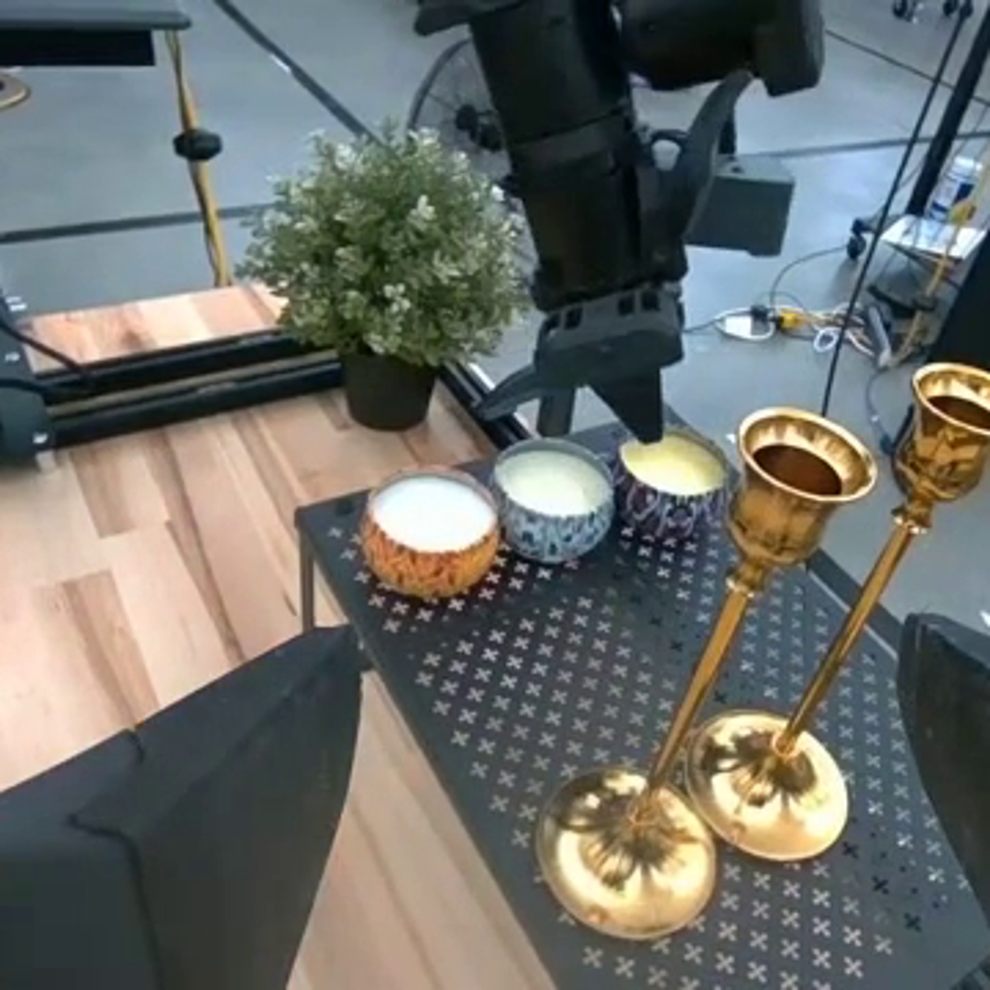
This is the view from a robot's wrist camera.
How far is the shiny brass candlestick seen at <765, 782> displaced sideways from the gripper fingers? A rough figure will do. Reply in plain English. Relative to the jaws, the side-to-side position of the shiny brass candlestick seen at <765, 782> is 7 cm right.
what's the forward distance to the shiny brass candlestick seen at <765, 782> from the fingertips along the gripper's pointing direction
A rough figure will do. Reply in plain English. Looking down the gripper's axis, the fingertips are behind the shiny brass candlestick seen at <765, 782> by 19 cm.
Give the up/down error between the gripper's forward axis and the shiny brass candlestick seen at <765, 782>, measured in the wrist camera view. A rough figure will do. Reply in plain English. Measured in the wrist cam image, the shiny brass candlestick seen at <765, 782>'s vertical distance from the end effector's aim line is 17 cm down.
